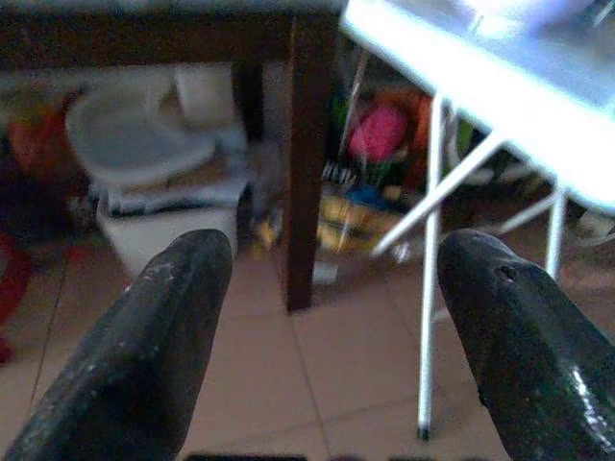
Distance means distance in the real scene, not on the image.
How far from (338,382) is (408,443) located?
0.176m

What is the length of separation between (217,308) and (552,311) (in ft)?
0.222

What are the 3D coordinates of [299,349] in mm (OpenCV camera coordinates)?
(-23, 265, 886)

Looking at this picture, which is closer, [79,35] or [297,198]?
[79,35]

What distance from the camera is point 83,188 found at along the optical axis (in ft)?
3.288

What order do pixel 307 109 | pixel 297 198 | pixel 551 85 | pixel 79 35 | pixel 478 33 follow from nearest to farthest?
pixel 551 85 → pixel 478 33 → pixel 79 35 → pixel 307 109 → pixel 297 198

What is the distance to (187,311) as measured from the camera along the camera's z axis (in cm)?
7.0

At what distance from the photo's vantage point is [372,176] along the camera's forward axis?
104.2 cm

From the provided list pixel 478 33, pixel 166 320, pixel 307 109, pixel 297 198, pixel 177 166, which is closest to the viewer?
pixel 166 320

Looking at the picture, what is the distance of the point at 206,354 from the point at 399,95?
1.002 meters

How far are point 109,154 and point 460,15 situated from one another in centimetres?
79.5

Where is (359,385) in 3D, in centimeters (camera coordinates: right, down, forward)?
(10.8, 32.7, 83.2)

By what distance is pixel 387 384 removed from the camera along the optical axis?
0.835 meters

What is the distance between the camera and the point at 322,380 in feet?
2.750

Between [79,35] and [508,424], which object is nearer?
[508,424]

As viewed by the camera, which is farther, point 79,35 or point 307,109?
point 307,109

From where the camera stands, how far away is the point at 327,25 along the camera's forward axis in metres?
0.500

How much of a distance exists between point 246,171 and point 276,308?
13.43 inches

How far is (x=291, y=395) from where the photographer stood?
2.674 ft

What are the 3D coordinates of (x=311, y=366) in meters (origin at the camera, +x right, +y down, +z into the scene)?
(0.005, 0.296, 0.860)

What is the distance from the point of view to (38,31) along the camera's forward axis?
0.418 meters

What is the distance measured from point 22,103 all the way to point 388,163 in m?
0.874

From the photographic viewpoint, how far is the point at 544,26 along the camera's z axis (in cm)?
33.9
